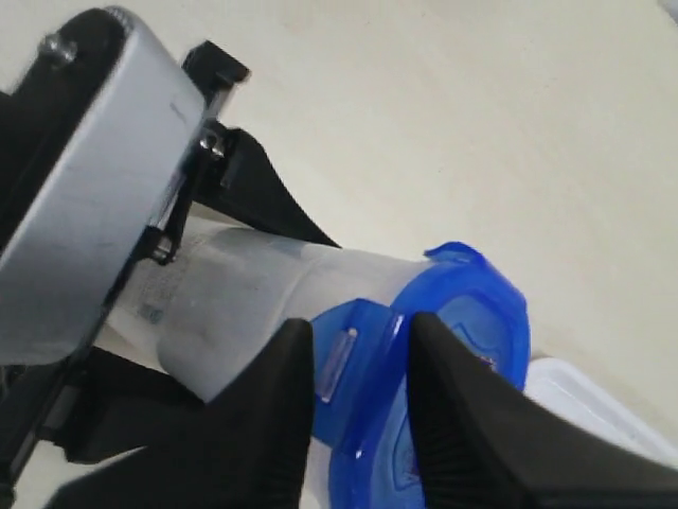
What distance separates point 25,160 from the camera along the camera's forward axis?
9.0cm

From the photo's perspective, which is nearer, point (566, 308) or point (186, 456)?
point (186, 456)

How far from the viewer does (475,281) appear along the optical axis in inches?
5.00

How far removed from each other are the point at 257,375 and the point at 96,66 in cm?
6.1

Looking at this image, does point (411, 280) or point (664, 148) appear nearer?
point (411, 280)

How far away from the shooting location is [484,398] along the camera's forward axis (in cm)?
7.9

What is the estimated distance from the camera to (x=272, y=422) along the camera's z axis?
0.073 m

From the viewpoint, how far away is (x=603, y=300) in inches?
13.69

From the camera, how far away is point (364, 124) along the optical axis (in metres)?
0.303

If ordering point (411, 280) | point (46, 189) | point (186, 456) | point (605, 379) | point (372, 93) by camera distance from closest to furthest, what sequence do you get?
point (186, 456), point (46, 189), point (411, 280), point (372, 93), point (605, 379)

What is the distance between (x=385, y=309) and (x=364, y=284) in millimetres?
13

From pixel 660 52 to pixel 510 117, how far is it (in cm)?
13.5

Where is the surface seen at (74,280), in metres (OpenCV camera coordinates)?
(-0.050, 0.009, 0.100)

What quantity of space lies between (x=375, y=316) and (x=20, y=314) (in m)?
0.068

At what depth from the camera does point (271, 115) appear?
0.944 feet

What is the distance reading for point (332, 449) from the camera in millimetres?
113

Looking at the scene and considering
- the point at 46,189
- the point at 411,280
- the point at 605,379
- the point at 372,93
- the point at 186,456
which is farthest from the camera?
the point at 605,379

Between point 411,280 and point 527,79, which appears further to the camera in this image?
point 527,79

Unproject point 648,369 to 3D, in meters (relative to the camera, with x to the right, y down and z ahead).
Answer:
(0.210, 0.092, 0.356)

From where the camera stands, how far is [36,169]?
89 millimetres

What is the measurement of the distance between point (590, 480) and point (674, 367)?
377 mm

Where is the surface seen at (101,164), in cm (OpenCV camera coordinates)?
(-4.3, -1.3, 9.6)

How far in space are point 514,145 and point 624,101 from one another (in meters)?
0.094
